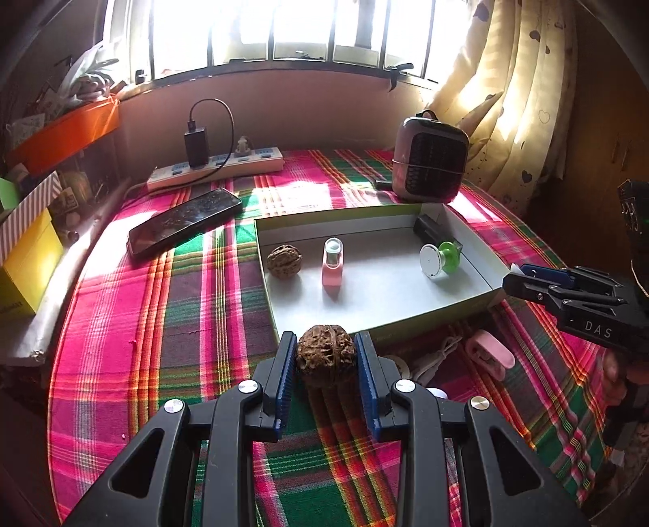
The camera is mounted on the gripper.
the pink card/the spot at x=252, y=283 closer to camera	No pink card in view
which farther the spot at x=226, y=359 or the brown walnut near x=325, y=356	The spot at x=226, y=359
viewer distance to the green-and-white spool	226 mm
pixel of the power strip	x=213, y=162
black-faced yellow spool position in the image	Can't see any black-faced yellow spool
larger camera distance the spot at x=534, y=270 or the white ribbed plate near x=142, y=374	Not in view
